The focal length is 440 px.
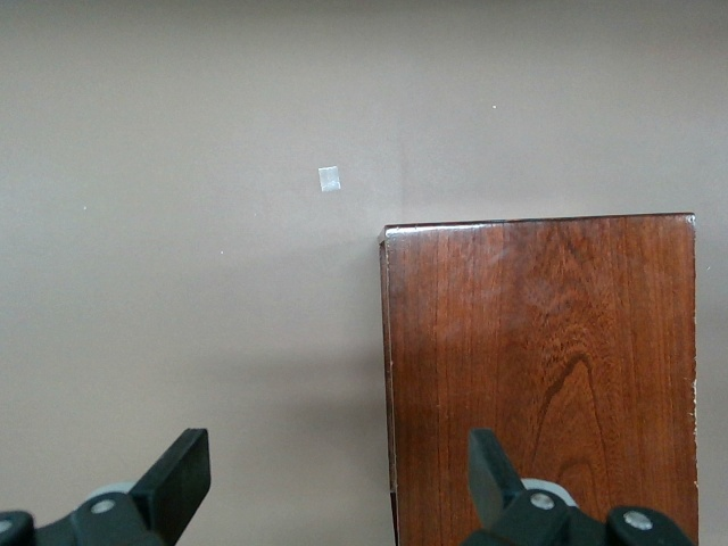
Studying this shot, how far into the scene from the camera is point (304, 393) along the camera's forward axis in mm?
573

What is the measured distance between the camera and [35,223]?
556 millimetres

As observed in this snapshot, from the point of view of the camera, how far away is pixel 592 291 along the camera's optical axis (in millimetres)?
363

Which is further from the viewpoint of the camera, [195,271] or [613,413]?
[195,271]

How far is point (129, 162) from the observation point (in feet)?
1.82

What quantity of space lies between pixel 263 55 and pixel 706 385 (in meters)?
0.72

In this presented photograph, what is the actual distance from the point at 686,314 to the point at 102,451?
0.68 m

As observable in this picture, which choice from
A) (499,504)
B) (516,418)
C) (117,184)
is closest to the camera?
(499,504)

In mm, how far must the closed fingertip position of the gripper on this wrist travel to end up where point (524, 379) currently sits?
246

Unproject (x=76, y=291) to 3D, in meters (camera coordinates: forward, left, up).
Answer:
(0.561, 0.373, -0.018)

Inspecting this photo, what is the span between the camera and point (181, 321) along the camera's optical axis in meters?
0.57

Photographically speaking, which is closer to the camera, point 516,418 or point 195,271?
point 516,418

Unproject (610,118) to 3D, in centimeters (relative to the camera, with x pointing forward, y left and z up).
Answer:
(56.3, -31.2, 20.5)

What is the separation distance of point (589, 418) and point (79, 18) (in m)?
0.72

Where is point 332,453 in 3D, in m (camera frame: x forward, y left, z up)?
(0.577, 0.046, -0.230)

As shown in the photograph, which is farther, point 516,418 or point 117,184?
point 117,184

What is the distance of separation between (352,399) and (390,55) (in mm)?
443

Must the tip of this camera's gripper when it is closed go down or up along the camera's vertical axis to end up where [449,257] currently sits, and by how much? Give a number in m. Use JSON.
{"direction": "up", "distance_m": 0.079}

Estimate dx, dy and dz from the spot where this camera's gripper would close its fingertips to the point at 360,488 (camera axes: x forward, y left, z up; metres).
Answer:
(0.415, 0.000, -0.216)

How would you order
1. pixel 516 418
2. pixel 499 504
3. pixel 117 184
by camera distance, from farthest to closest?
pixel 117 184 → pixel 516 418 → pixel 499 504

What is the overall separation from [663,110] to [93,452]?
0.86 m

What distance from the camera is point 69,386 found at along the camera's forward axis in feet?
1.86

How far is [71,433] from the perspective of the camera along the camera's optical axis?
570 millimetres

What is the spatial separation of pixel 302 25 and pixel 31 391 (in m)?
0.58

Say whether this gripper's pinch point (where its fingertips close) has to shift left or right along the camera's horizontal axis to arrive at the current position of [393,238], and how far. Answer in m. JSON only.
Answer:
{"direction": "right", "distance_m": 0.031}

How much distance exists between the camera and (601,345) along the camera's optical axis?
1.197ft

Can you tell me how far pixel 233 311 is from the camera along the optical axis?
0.57 meters
